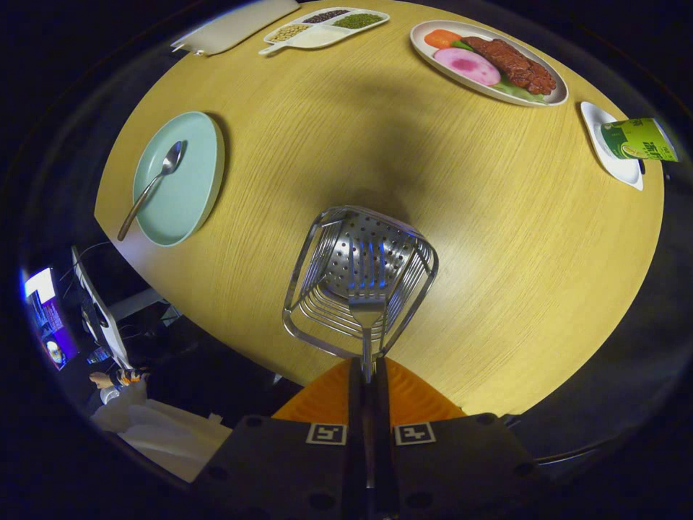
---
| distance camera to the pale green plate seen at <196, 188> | 23.9cm |
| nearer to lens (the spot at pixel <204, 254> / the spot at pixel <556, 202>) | the spot at pixel <556, 202> |
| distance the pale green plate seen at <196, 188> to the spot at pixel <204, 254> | 9.9cm |
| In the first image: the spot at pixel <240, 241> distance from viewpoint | 25.6cm |
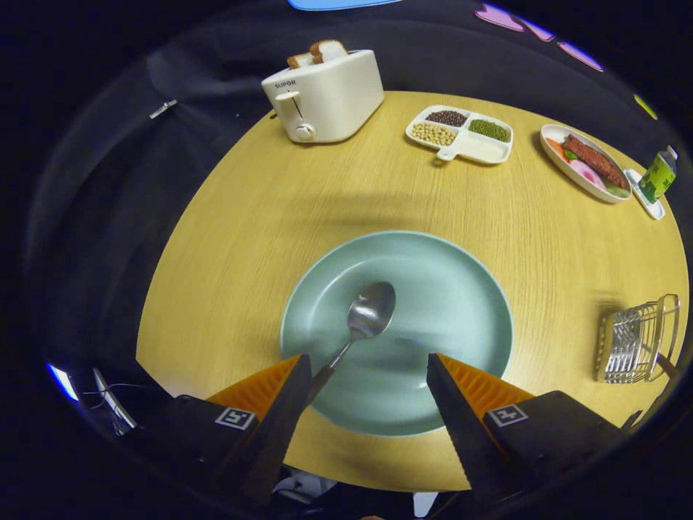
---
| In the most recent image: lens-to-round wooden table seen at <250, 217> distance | 30.9cm |
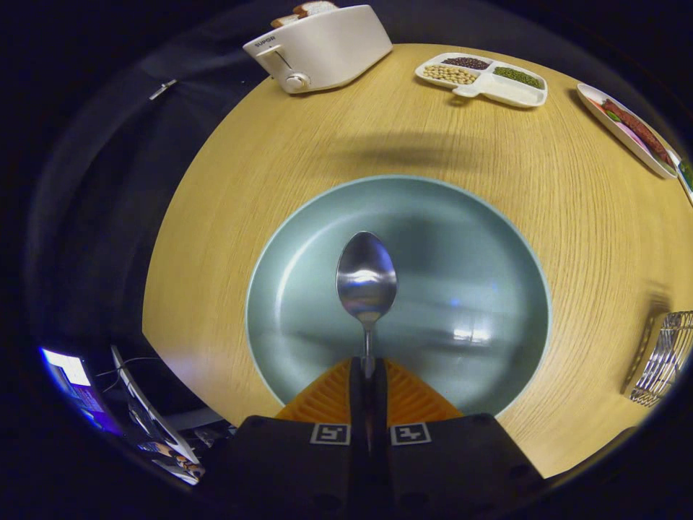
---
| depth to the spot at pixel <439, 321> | 13.7cm |
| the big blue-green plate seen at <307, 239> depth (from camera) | 17.2cm |
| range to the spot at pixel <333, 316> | 16.3cm |
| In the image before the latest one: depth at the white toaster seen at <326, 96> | 24.4cm |
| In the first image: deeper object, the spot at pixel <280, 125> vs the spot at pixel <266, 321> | the spot at pixel <266, 321> |
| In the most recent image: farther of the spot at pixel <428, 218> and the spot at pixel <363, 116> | the spot at pixel <363, 116> |
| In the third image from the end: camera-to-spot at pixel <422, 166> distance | 19.5cm |
